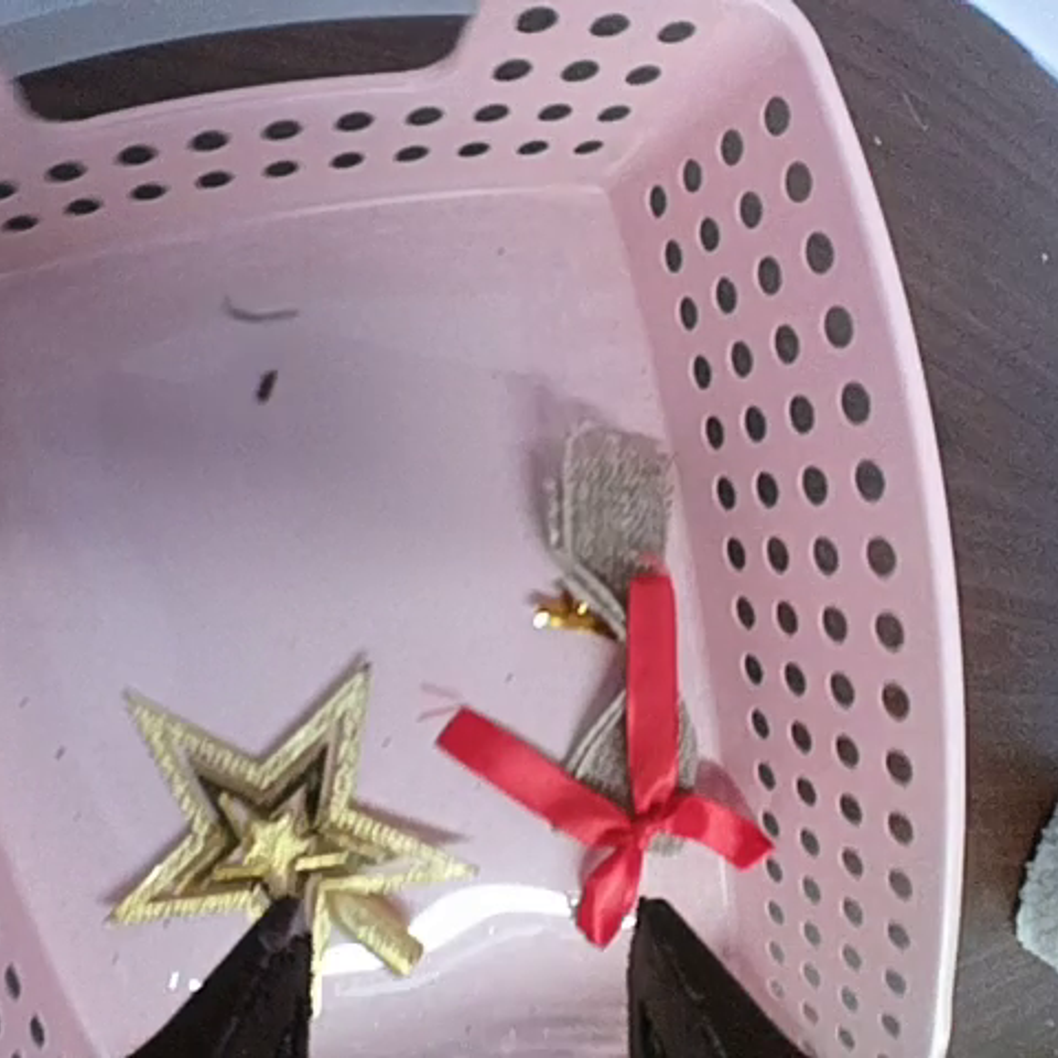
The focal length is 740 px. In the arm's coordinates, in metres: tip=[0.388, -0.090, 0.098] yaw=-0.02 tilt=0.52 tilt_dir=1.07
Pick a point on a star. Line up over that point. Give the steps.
Star: at (281, 838)
Where the gripper would land: (384, 782)
Error right in the picture ≈ -0.026 m
Error up in the picture ≈ -0.013 m
Picture right, in the arm's axes = (cos(yaw), sin(yaw)) = (cos(-0.02), sin(-0.02)) = (1.000, -0.020)
Picture up, in the arm's axes = (-sin(yaw), cos(yaw)) = (0.020, 1.000)
Move = error right * picture right + error up * picture up = -0.026 * (1.000, -0.020) + (-0.013) * (0.020, 1.000) = (-0.026, -0.012) m
New position = tip + move = (0.388, -0.090) + (-0.026, -0.012) = (0.362, -0.102) m
Length of the move = sqrt((-0.026)^2 + (-0.012)^2) = 0.029 m
Lined up already (within 0.02 m)? 0.029 >= 0.02, so no
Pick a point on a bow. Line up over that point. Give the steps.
Bow: at (640, 821)
Where the gripper would land: (384, 782)
Error right in the picture ≈ 0.064 m
Error up in the picture ≈ -0.013 m
Picture right, in the arm's axes = (cos(yaw), sin(yaw)) = (cos(-0.02), sin(-0.02)) = (1.000, -0.020)
Picture up, in the arm's axes = (-sin(yaw), cos(yaw)) = (0.020, 1.000)
Move = error right * picture right + error up * picture up = 0.064 * (1.000, -0.020) + (-0.013) * (0.020, 1.000) = (0.064, -0.014) m
New position = tip + move = (0.388, -0.090) + (0.064, -0.014) = (0.452, -0.104) m
Length of the move = sqrt(0.064^2 + (-0.014)^2) = 0.066 m
Lined up already (within 0.02 m)? 0.066 >= 0.02, so no
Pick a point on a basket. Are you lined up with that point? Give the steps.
Basket: at (71, 552)
Where the gripper would land: (384, 782)
Error right in the picture ≈ -0.073 m
Error up in the picture ≈ 0.056 m
Picture right, in the arm's axes = (cos(yaw), sin(yaw)) = (cos(-0.02), sin(-0.02)) = (1.000, -0.020)
Picture up, in the arm's axes = (-sin(yaw), cos(yaw)) = (0.020, 1.000)
Move = error right * picture right + error up * picture up = -0.073 * (1.000, -0.020) + 0.056 * (0.020, 1.000) = (-0.072, 0.057) m
New position = tip + move = (0.388, -0.090) + (-0.072, 0.057) = (0.316, -0.033) m
Length of the move = sqrt((-0.072)^2 + 0.057^2) = 0.092 m
Lined up (within 0.02 m)? 0.092 >= 0.02, so no
